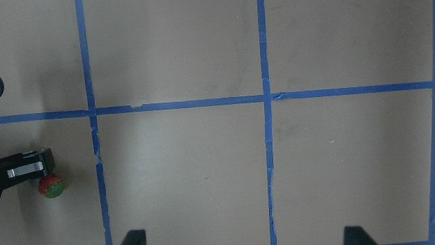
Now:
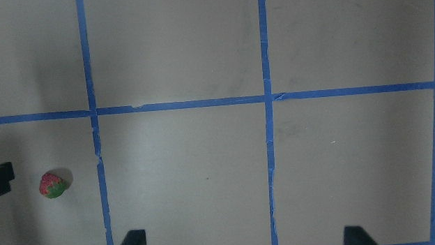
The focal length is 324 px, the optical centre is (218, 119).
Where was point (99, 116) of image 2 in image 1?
[98, 116]
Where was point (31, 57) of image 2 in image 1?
[30, 57]
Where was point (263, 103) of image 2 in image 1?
[262, 103]
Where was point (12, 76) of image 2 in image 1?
[11, 76]
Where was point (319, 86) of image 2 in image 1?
[318, 86]
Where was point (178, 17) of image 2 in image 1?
[177, 17]
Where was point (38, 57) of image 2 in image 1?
[37, 57]
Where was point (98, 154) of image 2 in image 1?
[97, 154]
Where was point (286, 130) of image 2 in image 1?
[285, 129]
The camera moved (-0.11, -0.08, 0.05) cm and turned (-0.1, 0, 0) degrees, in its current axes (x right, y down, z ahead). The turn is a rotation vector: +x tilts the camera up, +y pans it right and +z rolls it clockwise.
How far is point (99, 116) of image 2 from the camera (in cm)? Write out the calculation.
Same point in image 1: (98, 116)
Lens distortion: small
With the camera's turn undone = (98, 116) rotated by (0.1, 0, 0) degrees = (98, 115)
Disparity in x = 98 - 99 = -1 px, too small to triangulate
Depth by eye ≈ 45.3 cm
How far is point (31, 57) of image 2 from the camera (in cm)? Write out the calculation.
Same point in image 1: (30, 57)
Lens distortion: small
With the camera's turn undone = (30, 57) rotated by (0.1, 0, 0) degrees = (30, 56)
Disparity in x = 30 - 31 = -1 px, too small to triangulate
Depth by eye ≈ 44.1 cm
